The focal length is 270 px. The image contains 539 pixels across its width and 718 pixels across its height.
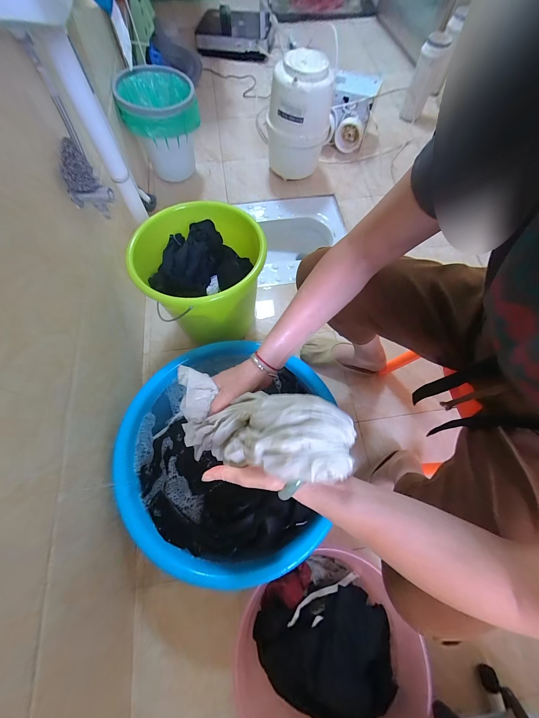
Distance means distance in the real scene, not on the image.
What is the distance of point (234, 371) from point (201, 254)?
1.310ft

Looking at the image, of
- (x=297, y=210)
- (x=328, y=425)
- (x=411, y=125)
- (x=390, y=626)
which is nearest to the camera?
(x=328, y=425)

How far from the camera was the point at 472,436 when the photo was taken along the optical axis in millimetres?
422

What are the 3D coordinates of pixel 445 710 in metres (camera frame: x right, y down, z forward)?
(0.296, 0.590, 0.449)

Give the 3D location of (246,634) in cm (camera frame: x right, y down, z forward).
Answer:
(-4.7, 56.2, 54.4)

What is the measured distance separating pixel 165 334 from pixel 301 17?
2.240 meters

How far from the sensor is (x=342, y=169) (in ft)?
3.926

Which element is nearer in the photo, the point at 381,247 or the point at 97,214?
the point at 381,247

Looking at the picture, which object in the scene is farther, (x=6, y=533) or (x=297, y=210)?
(x=297, y=210)

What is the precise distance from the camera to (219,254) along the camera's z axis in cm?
71.9

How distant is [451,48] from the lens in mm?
1113

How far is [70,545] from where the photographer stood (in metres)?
0.455

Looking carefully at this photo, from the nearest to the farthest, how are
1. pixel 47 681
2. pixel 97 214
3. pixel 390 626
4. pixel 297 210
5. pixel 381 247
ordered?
pixel 381 247, pixel 47 681, pixel 390 626, pixel 97 214, pixel 297 210

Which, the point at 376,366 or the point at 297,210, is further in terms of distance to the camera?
the point at 297,210

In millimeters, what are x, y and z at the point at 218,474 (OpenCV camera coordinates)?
(-68, 154, 357)

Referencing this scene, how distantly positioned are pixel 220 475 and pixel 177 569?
29.2 centimetres

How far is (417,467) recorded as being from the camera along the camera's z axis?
0.576 meters

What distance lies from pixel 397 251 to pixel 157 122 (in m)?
0.969

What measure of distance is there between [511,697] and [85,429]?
34.74 inches

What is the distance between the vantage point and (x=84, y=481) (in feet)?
1.660

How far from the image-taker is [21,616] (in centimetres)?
35.6

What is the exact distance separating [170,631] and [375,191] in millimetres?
1571

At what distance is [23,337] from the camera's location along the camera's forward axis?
0.408 m
